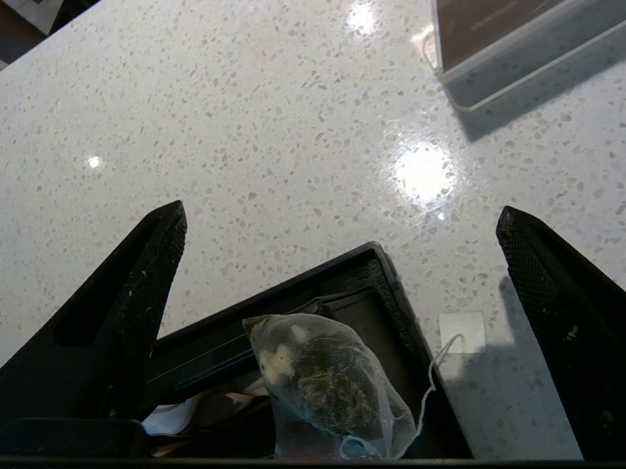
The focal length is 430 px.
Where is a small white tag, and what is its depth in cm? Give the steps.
Pixel: (459, 323)
Edges: (440, 334), (484, 331)
Size in pixels = √((484 − 440)² + (334 − 331)²) = 44 px
Actual size ≈ 2.0 cm
Depth = focal length × actual size ÷ size in pixels = 430 × 2.0 ÷ 44 = 19.5 cm
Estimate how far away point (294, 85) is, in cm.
23.3
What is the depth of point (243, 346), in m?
0.140
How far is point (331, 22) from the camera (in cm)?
22.6
